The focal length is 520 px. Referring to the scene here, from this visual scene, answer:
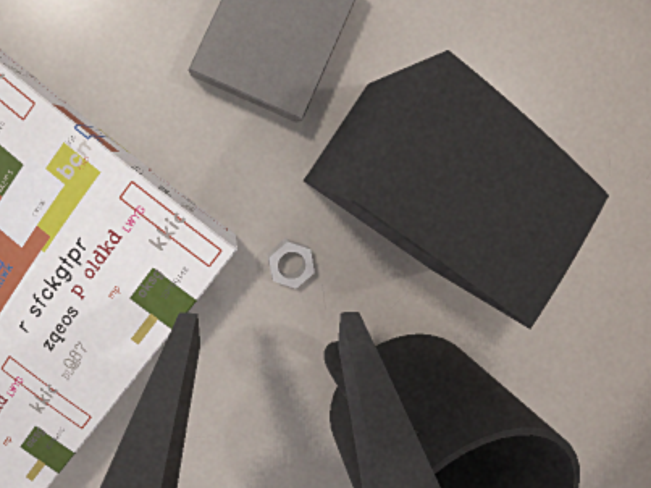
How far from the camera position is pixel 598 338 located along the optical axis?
293 millimetres

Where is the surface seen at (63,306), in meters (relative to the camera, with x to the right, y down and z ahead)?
(-0.105, 0.027, 0.194)

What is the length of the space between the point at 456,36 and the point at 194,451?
25.1cm

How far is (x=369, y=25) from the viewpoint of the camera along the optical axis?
0.233 m

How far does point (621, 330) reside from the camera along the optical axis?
0.973ft

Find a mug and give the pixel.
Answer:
[487,482]

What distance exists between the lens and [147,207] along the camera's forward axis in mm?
193

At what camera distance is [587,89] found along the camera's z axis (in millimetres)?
263

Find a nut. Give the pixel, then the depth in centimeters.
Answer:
(304, 269), 23.9 centimeters

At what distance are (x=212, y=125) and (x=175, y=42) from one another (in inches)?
1.66

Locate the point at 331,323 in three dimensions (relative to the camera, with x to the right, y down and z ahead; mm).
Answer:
(3, 39, 256)

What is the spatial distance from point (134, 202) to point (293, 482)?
0.177 meters

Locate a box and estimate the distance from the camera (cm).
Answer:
(462,183), 15.6 cm

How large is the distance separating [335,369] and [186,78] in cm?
14.1

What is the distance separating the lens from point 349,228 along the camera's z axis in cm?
24.9

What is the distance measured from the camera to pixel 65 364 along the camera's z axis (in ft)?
0.650

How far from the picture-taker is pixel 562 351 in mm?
289
